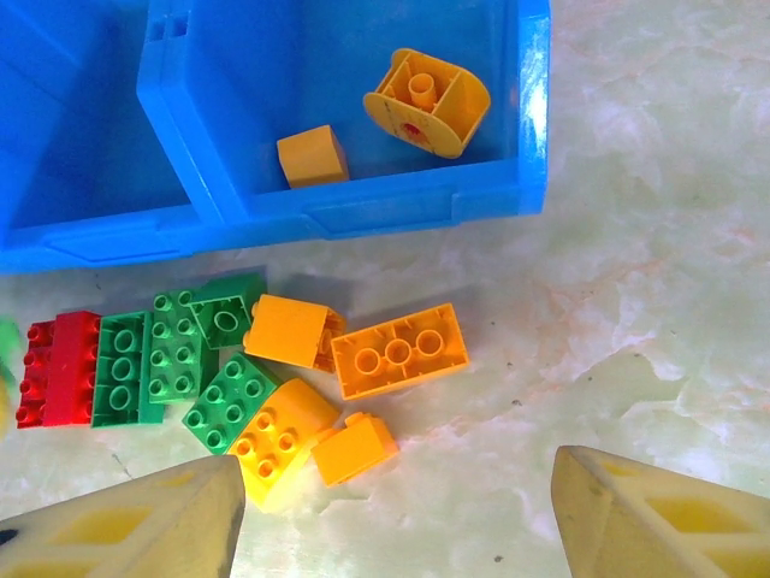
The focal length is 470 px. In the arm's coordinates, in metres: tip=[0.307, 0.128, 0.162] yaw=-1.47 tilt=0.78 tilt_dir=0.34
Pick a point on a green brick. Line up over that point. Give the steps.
Green brick: at (244, 384)
Spot straight below the gripper: (467, 454)
Offset right in the picture ≈ -0.112 m
Offset up in the picture ≈ 0.037 m
Picture right, in the arm's axes = (cos(yaw), sin(yaw)) = (cos(-1.47), sin(-1.47)) = (0.101, -0.995)
Picture up, in the arm's axes = (-sin(yaw), cos(yaw)) = (0.995, 0.101)
Move = offset right * picture right + offset up * picture up = -0.112 * (0.101, -0.995) + 0.037 * (0.995, 0.101) = (0.026, 0.115) m
New position = tip + move = (0.307, 0.128) + (0.026, 0.115) = (0.333, 0.243) m
Length of the move = sqrt(0.026^2 + 0.115^2) = 0.118 m
Already lined up (within 0.02 m)? 0.118 >= 0.02, so no
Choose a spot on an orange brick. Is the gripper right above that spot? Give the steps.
Orange brick: at (391, 355)
Spot straight below the gripper: (467, 454)
Offset right in the picture ≈ -0.032 m
Offset up in the picture ≈ 0.048 m
Picture right, in the arm's axes = (cos(yaw), sin(yaw)) = (cos(-1.47), sin(-1.47)) = (0.101, -0.995)
Picture up, in the arm's axes = (-sin(yaw), cos(yaw)) = (0.995, 0.101)
Move = offset right * picture right + offset up * picture up = -0.032 * (0.101, -0.995) + 0.048 * (0.995, 0.101) = (0.045, 0.037) m
New position = tip + move = (0.307, 0.128) + (0.045, 0.037) = (0.352, 0.165) m
Length of the move = sqrt(0.045^2 + 0.037^2) = 0.058 m
Lined up (within 0.02 m)? 0.058 >= 0.02, so no
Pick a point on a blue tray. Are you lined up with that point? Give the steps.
Blue tray: at (205, 66)
Spot straight below the gripper: (467, 454)
Offset right in the picture ≈ -0.091 m
Offset up in the picture ≈ 0.164 m
Picture right, in the arm's axes = (cos(yaw), sin(yaw)) = (cos(-1.47), sin(-1.47)) = (0.101, -0.995)
Picture up, in the arm's axes = (-sin(yaw), cos(yaw)) = (0.995, 0.101)
Move = offset right * picture right + offset up * picture up = -0.091 * (0.101, -0.995) + 0.164 * (0.995, 0.101) = (0.154, 0.107) m
New position = tip + move = (0.307, 0.128) + (0.154, 0.107) = (0.461, 0.235) m
Length of the move = sqrt(0.154^2 + 0.107^2) = 0.188 m
Lined up (within 0.02 m)? 0.188 >= 0.02, so no
